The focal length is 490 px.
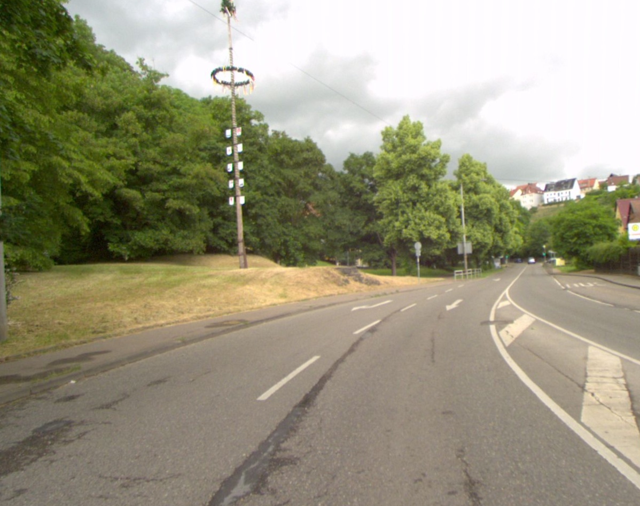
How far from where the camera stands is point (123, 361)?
30.5 feet

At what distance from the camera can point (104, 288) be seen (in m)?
20.9

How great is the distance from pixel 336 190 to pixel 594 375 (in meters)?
56.2

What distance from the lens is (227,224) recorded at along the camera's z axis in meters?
46.3

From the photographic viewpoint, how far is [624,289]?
913 inches

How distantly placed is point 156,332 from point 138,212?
2686cm

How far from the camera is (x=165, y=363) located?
9583 mm

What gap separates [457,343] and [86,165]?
65.3ft

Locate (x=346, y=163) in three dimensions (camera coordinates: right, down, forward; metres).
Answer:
(4.01, -11.67, 64.59)

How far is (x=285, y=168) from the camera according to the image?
203 ft

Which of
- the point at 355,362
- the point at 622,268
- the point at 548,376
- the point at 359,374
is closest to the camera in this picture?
the point at 548,376

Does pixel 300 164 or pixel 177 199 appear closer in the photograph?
pixel 177 199

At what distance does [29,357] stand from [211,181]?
102ft

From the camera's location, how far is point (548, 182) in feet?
115

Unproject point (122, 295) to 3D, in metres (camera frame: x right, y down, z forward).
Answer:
(-7.18, 1.62, 19.13)

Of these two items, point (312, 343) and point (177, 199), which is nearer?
point (312, 343)

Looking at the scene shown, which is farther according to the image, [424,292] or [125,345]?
[424,292]

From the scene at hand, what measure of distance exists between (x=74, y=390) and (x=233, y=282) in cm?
1777

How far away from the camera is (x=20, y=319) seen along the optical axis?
14032mm

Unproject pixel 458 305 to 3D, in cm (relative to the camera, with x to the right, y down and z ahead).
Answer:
(567, 211, 1903)

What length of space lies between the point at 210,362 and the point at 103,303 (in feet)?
29.9

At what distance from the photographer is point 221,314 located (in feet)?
55.3

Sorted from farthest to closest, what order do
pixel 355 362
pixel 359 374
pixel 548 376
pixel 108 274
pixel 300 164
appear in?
pixel 300 164 → pixel 108 274 → pixel 355 362 → pixel 359 374 → pixel 548 376
